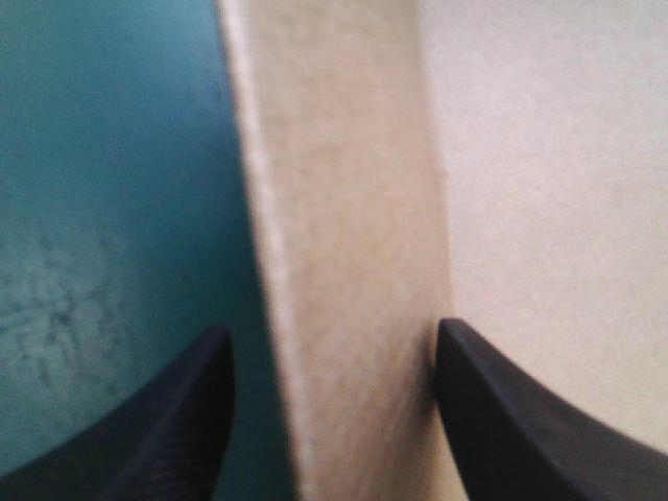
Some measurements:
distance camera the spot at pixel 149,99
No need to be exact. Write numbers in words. six inches
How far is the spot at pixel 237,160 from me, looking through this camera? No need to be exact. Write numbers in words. six inches
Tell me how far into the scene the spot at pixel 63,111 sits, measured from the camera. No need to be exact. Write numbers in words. six inches
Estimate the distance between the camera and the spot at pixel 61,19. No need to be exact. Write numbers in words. six inches
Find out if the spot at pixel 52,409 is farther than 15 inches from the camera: no
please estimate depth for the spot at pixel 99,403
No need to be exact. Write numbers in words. seven inches
